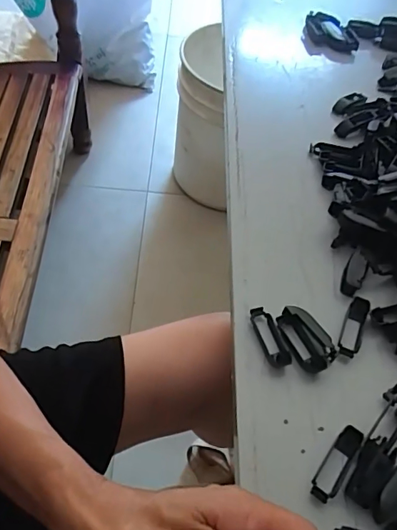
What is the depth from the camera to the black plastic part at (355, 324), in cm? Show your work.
Opposite edges: (361, 297), (345, 357)
Physical size parallel to the image plane ≈ 5.2 cm
Apparent size = √((361 - 345)² + (357 - 297)²) = 62 px
Focal length ≈ 470 px
Distance from the camera = focal length · physical size / apparent size = 470 · 5.2 / 62 = 39.4 cm
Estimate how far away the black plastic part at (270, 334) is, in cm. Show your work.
Opposite edges: (257, 307), (282, 368)
Physical size parallel to the image plane ≈ 5.4 cm
Apparent size = √((282 - 257)² + (368 - 307)²) = 66 px
Distance from the camera = focal length · physical size / apparent size = 470 · 5.4 / 66 = 38.5 cm
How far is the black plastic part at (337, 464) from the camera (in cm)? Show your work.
Opposite edges: (356, 428), (317, 499)
Physical size parallel to the image plane ≈ 5.7 cm
Apparent size = √((356 - 317)² + (499 - 428)²) = 81 px
Distance from the camera = focal length · physical size / apparent size = 470 · 5.7 / 81 = 33.1 cm
